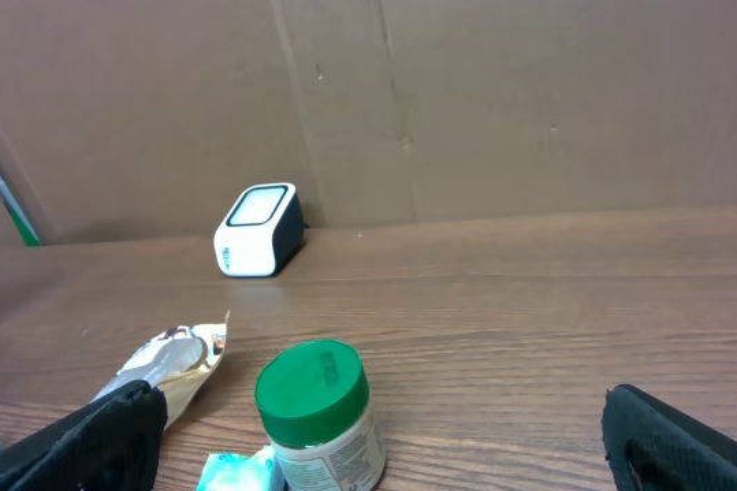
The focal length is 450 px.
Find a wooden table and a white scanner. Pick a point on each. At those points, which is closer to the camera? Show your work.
Wooden table: at (576, 313), depth ≈ 40.5 cm
White scanner: at (256, 227), depth ≈ 57.1 cm
Compare the depths: 40.5 < 57.1
Closer to the camera: wooden table
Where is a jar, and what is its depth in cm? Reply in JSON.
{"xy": [313, 408], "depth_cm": 24.1}
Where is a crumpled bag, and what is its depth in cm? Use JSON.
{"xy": [171, 367], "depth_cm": 35.3}
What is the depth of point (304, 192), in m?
0.691
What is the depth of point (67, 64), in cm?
69.5
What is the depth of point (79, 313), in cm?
58.0
